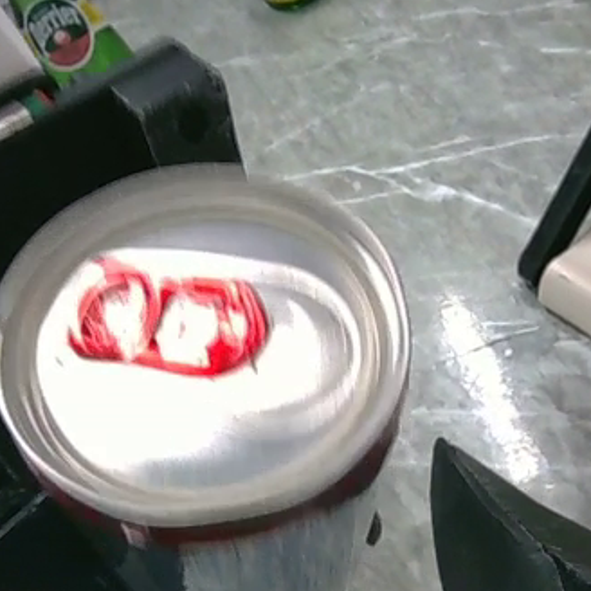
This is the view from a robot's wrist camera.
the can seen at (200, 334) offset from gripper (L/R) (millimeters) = left 6
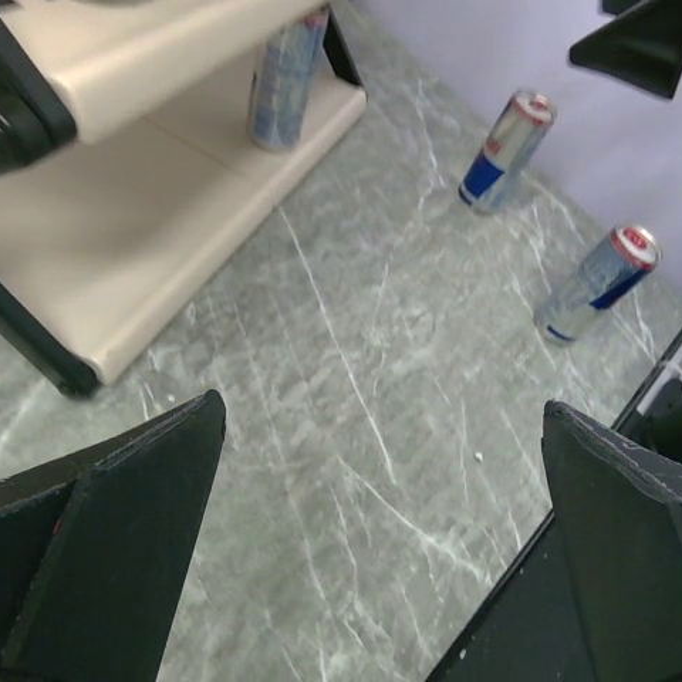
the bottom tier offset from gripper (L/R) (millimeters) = left 224
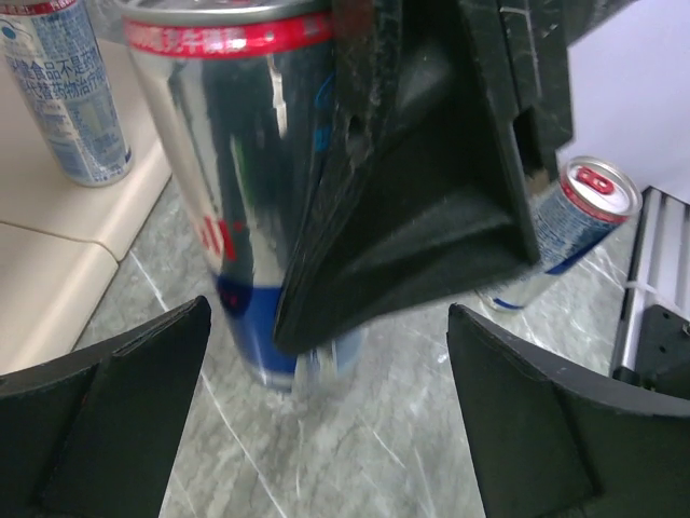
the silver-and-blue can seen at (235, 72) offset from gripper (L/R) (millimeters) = left 15
